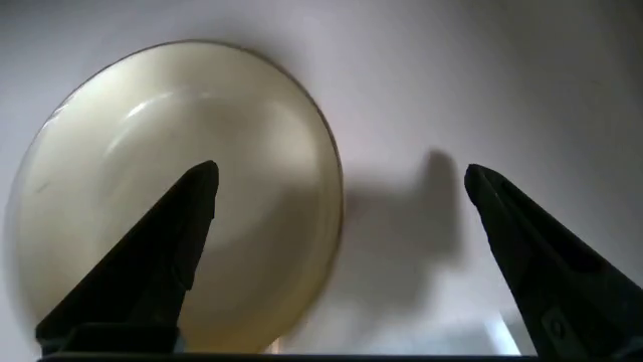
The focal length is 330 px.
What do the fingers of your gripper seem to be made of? Plastic or rubber
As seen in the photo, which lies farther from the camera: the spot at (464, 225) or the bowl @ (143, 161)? The bowl @ (143, 161).
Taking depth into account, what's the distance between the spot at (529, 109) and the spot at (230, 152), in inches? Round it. 6 inches.
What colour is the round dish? Cream or off-white
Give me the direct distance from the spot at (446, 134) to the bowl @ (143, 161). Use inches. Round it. 6 inches.
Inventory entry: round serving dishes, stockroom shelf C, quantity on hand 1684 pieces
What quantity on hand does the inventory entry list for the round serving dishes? 1684 pieces
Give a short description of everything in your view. A round, shallow dish rests on a smooth, plain surface, on the left side of the view. Your two gripper fingers reach in from the lower left and lower right, with one overlapping the dish. Soft shadows fall across the dish and the surface beside it.
